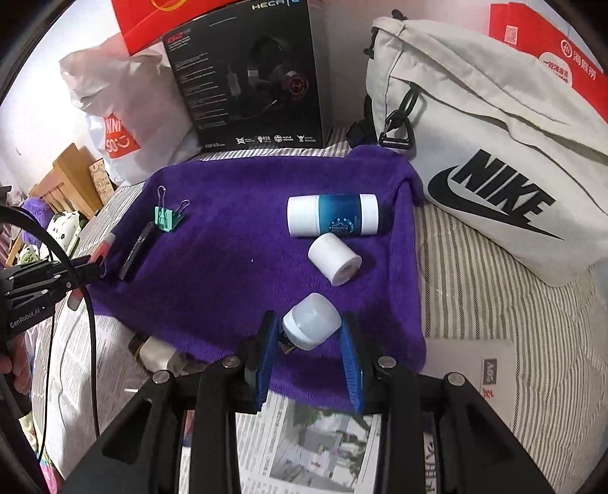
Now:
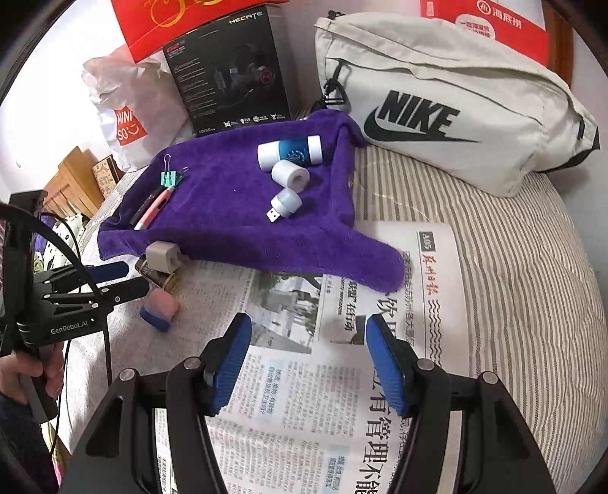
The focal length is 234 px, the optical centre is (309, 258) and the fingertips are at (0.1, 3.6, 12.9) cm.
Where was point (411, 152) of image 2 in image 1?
[478, 226]
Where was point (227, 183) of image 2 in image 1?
[241, 240]
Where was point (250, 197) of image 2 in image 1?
[276, 277]
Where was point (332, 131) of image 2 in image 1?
[388, 184]
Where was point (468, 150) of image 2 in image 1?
[546, 243]
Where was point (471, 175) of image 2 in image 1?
[537, 265]
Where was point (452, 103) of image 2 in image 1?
[548, 187]
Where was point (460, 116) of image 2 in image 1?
[553, 207]
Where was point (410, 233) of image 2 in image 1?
[475, 360]
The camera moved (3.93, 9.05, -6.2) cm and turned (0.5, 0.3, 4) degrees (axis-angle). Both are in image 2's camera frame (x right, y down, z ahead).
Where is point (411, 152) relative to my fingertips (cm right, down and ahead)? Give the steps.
Same point in image 1: (478, 226)
Lens distortion: too large to triangulate
Depth by eye ~ 24.9 cm
Right of the camera ~ 12.7 cm
Down from the camera ~ -13.1 cm
Offset = (right, down, depth) - fingertips = (12.7, -13.1, 24.9) - (0.1, 3.6, 12.9) = (12.6, -16.7, 12.0) cm
If I closed now, would that point be between the fingertips? no
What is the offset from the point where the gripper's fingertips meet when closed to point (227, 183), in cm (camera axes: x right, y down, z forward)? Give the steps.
Same point in image 1: (241, 240)
Lens distortion: too large to triangulate
Depth by eye ~ 28.1 cm
Right of the camera ~ -10.6 cm
Down from the camera ~ -9.8 cm
Offset = (right, down, depth) - fingertips = (-10.6, -9.8, 28.1) - (0.1, 3.6, 12.9) = (-10.7, -13.4, 15.2) cm
If I closed now, would that point be between the fingertips? no
